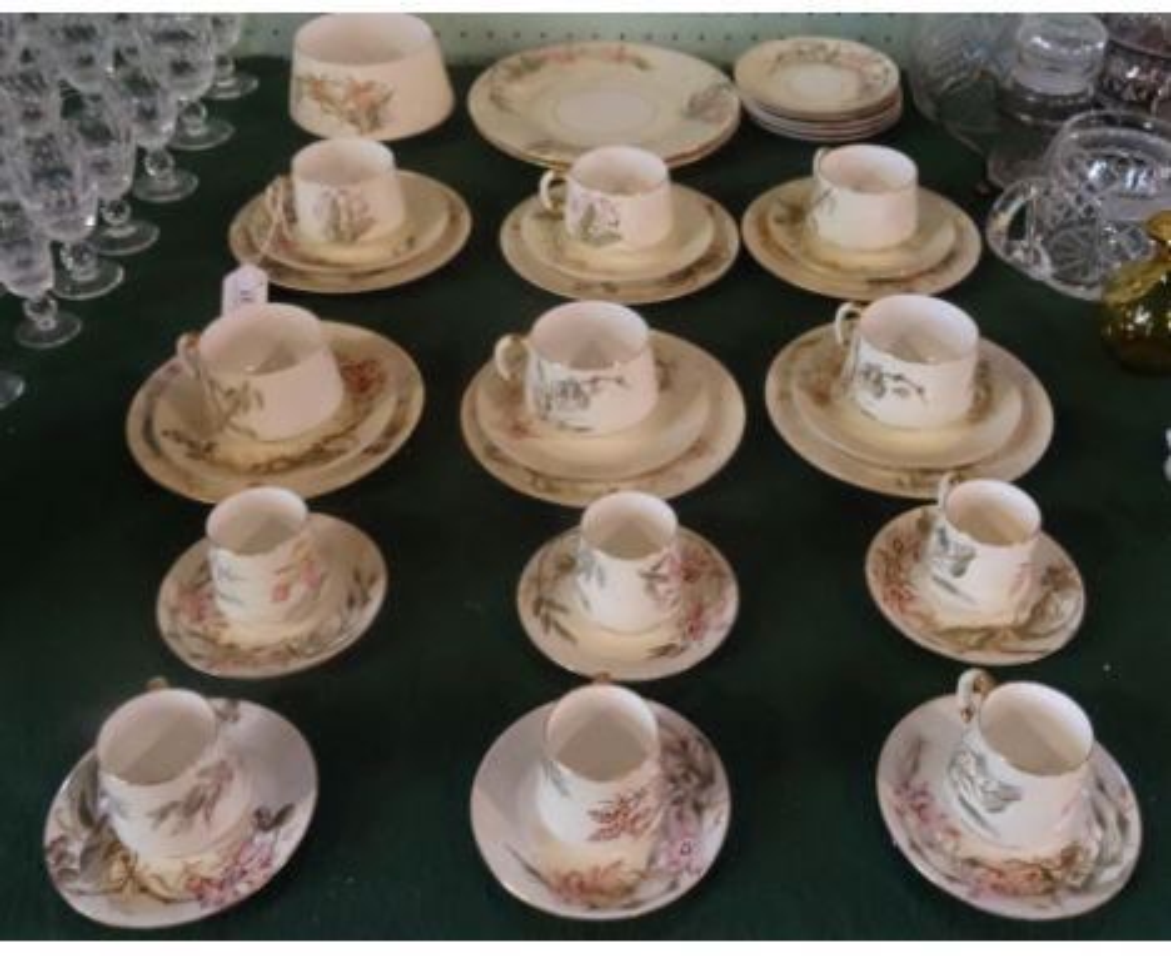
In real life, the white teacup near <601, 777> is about 8.4 cm long.
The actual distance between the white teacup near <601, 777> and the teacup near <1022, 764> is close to 20.0 cm.
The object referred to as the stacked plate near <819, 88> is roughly 11.9 cm long.
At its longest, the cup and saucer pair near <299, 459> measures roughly 17.0 cm.
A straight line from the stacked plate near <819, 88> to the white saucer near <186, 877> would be 76.8 cm long.
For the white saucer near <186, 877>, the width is 13.3 cm.
